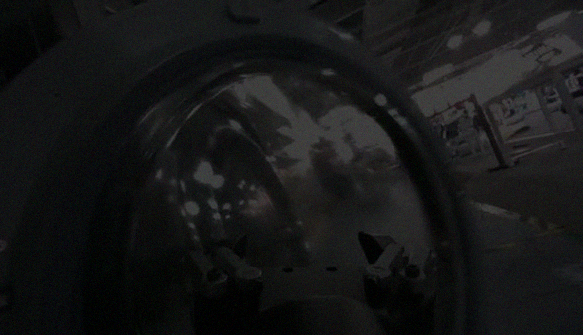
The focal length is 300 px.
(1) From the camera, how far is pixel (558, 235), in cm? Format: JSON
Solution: {"answer_cm": 93}
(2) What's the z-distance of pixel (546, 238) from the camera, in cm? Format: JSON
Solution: {"answer_cm": 94}
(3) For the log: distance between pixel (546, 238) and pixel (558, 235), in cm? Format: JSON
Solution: {"answer_cm": 3}
